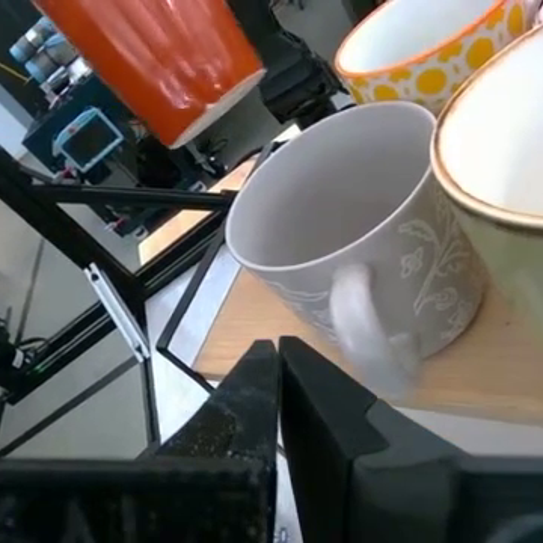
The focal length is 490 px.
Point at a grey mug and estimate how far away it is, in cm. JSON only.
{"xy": [364, 240], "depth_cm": 17.0}
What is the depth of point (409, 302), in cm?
19.6
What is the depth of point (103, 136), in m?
2.410
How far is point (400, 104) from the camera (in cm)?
20.4
